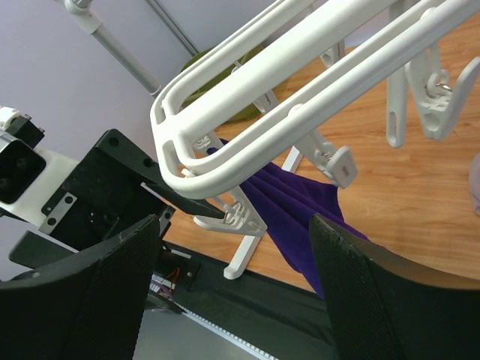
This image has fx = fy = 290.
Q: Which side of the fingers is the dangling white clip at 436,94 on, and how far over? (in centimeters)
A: 14 cm right
